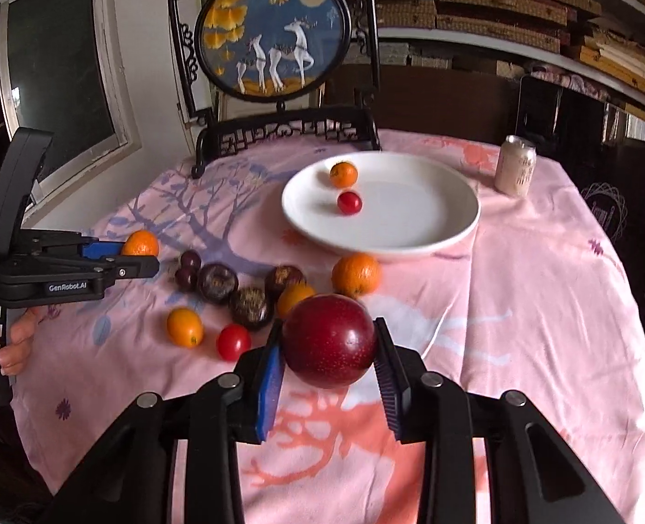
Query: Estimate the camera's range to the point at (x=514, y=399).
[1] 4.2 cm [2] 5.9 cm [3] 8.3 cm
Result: 2
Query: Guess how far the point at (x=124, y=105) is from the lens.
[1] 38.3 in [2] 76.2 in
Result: 1
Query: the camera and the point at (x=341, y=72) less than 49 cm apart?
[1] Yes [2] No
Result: 2
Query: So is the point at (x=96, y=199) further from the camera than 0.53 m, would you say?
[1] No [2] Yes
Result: 2
